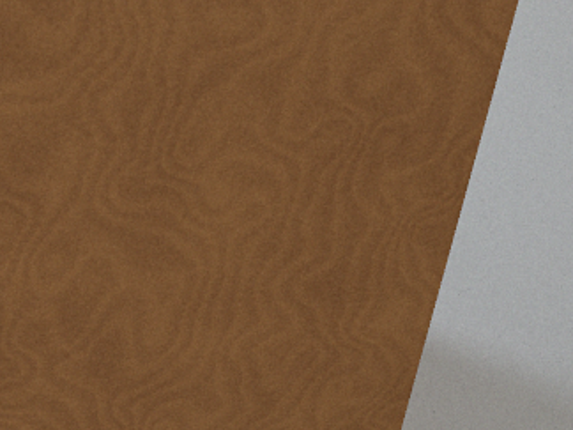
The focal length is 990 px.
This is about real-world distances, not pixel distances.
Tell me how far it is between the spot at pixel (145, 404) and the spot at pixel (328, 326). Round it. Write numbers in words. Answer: four inches
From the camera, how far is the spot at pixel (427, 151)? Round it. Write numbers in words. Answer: sixteen inches
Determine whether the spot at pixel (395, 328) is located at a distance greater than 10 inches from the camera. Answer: yes
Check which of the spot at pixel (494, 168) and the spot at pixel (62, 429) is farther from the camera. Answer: the spot at pixel (494, 168)
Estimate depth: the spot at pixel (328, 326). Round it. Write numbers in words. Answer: eighteen inches
